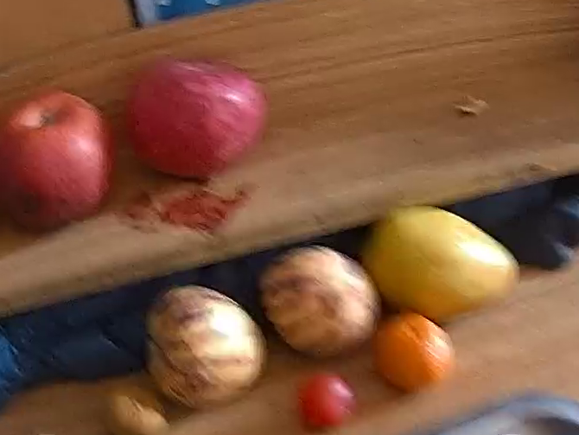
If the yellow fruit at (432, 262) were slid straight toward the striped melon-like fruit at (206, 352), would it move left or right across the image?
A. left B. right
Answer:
A
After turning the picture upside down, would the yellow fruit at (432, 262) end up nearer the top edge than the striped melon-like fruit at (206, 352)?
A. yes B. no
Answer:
B
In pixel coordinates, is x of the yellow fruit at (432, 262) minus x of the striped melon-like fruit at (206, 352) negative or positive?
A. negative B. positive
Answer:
B
